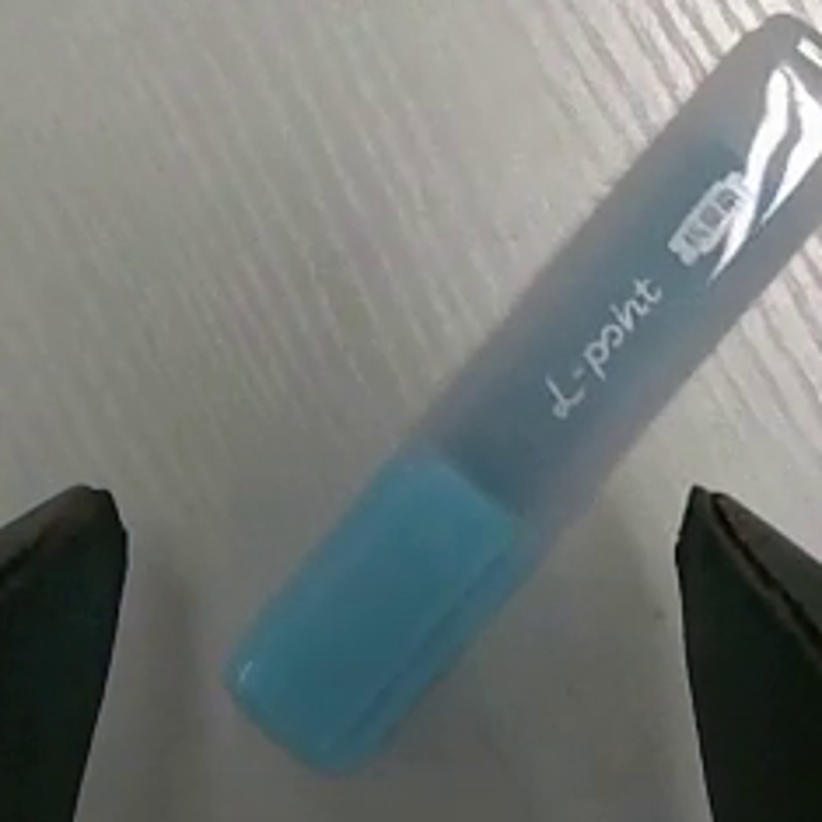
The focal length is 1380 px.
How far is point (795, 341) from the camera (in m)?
0.187
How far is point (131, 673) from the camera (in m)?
0.199
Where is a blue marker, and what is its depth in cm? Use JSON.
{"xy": [543, 407], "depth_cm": 17.8}
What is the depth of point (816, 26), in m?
0.185
